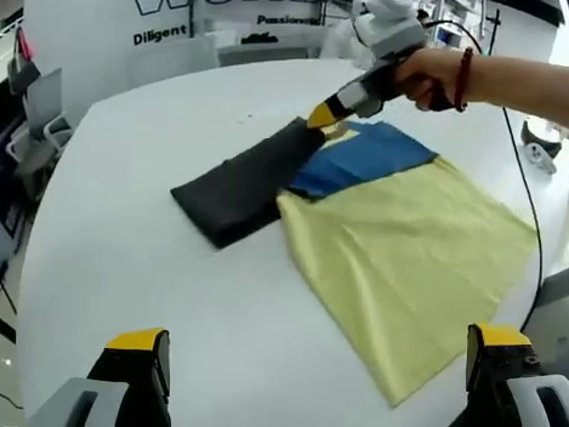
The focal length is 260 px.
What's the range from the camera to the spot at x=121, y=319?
approximately 203 millimeters

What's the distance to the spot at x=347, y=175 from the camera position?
approximately 360 millimeters

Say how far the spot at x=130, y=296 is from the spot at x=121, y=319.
approximately 27 millimeters

